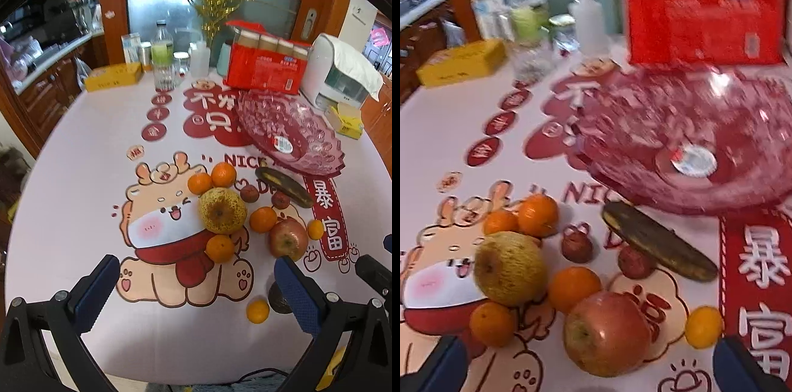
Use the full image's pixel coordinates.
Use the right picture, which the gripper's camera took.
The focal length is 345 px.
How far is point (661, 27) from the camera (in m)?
0.47
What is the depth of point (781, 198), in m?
0.27
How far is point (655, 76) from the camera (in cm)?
41.7
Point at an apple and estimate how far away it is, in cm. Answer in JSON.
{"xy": [607, 334], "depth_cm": 24.0}
